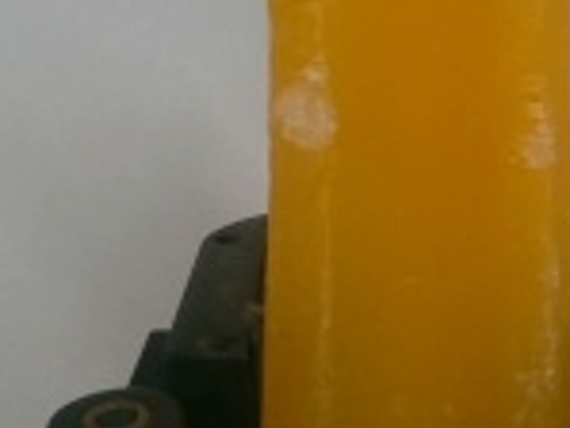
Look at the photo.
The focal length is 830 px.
range to the spot at [350, 70] (inches): 3.1
range to the spot at [193, 345] (inches): 3.1
range to the spot at [166, 116] (inches): 8.8
range to the spot at [453, 227] (inches): 3.0
